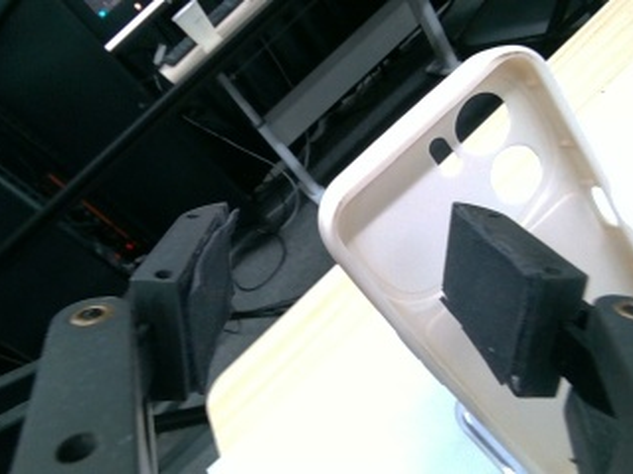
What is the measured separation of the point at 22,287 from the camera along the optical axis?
1092 mm

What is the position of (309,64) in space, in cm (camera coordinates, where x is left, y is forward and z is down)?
(2.9, 174.2, -70.4)

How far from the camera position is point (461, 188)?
13.2 cm

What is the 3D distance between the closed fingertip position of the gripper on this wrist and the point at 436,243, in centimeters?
3.3

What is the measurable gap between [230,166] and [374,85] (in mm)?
838

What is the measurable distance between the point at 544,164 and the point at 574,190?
0.015m

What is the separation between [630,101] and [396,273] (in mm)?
275

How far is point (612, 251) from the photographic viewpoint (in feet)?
0.497

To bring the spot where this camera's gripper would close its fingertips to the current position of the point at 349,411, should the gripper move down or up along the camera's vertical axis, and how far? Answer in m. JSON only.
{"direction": "down", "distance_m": 0.109}

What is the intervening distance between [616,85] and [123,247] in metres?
1.715

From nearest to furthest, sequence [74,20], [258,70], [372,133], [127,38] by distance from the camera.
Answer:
[74,20], [127,38], [258,70], [372,133]

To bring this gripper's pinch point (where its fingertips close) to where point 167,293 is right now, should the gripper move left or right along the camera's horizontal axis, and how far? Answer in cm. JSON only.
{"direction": "left", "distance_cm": 3.5}

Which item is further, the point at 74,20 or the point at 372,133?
the point at 372,133

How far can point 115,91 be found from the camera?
51.06 inches

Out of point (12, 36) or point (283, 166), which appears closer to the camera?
point (12, 36)

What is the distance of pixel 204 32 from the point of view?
1052mm

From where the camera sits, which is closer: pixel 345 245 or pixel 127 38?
pixel 345 245

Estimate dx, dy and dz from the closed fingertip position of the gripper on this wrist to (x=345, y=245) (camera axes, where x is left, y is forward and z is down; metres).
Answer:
(0.000, 0.013, 0.001)

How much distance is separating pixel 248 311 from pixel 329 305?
1154mm

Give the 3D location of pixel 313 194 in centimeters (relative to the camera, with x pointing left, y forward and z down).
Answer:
(1.2, 166.0, -16.4)

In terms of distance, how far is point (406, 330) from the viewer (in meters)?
0.135

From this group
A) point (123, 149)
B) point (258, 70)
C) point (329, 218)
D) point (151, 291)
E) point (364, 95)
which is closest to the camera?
point (151, 291)

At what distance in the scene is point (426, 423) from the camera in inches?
9.43

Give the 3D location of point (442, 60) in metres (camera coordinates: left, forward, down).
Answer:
(-0.485, 1.659, -0.685)

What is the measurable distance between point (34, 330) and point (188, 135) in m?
0.795

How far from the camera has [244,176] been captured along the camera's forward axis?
1777 mm

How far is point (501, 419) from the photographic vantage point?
15.5 cm
